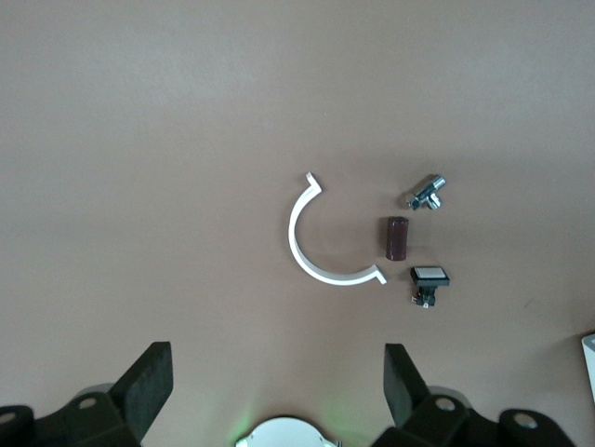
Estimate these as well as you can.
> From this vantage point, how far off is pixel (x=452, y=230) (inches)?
21.3 inches.
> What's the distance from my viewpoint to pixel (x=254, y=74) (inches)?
18.8 inches.
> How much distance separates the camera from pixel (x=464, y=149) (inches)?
19.8 inches.
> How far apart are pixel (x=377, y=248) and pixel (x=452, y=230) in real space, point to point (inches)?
4.5 inches.
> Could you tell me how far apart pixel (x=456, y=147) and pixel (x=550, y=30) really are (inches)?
7.0 inches.
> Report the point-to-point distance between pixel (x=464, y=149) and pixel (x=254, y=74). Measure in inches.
12.1 inches.
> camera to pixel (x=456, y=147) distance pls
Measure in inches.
19.8 inches.
